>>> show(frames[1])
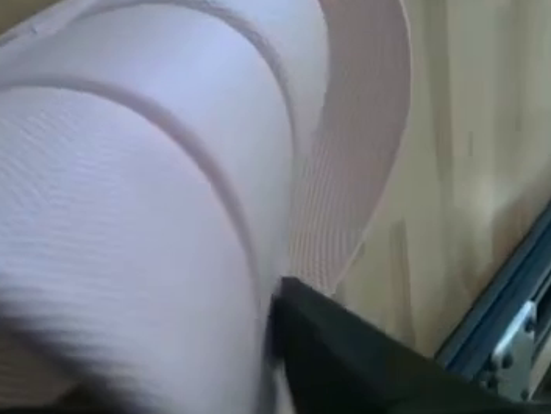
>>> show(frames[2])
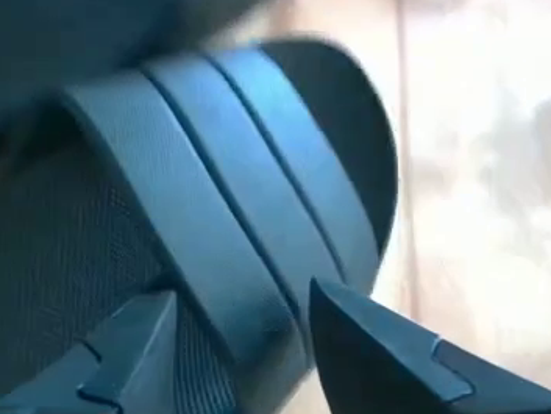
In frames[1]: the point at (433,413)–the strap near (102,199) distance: 4.8 centimeters
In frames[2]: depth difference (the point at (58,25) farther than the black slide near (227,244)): 4.1 centimeters
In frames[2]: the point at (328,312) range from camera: 9.7 centimeters
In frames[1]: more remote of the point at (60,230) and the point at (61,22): the point at (61,22)
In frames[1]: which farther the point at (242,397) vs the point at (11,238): the point at (242,397)
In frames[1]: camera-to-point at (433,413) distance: 5.7 centimeters
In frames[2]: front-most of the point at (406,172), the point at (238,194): the point at (238,194)
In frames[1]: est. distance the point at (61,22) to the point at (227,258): 5.0 centimeters
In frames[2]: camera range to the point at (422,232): 21.9 centimeters
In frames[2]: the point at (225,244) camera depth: 10.9 centimeters
